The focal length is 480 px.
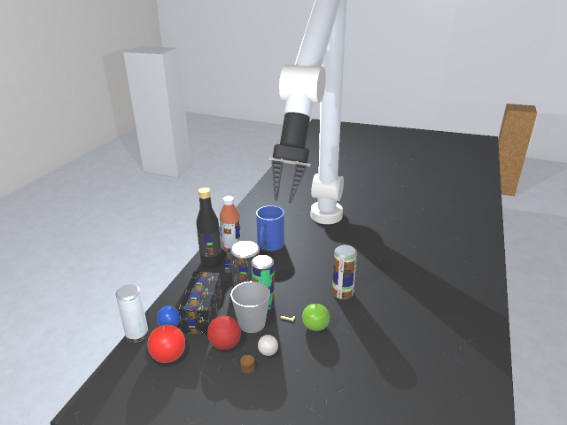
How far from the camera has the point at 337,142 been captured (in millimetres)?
1395

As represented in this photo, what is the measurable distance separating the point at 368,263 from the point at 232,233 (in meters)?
0.39

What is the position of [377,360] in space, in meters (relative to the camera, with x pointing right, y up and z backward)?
(0.200, -0.317, -1.039)

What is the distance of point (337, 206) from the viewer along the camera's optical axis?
153.8cm

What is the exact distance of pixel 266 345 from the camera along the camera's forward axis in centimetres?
102.2

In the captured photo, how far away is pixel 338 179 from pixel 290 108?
47.4 centimetres

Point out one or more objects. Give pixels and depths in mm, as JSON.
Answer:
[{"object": "cup", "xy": [251, 297], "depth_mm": 1137}, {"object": "box", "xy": [200, 302], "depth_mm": 1083}, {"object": "mug", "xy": [270, 228], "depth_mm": 1351}, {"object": "can", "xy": [344, 272], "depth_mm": 1160}]

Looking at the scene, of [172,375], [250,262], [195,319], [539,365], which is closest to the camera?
[172,375]

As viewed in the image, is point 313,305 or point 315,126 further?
point 315,126

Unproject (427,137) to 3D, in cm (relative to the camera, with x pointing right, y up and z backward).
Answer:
(61.9, 32.4, -211.8)

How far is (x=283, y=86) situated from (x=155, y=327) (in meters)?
0.63

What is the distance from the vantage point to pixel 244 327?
1.10 meters

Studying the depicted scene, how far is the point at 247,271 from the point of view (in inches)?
47.35

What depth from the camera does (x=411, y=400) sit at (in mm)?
953

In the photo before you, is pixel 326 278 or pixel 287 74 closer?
pixel 287 74

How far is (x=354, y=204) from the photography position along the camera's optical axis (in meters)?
1.62

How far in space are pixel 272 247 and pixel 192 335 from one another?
0.38m

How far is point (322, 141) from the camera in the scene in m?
1.39
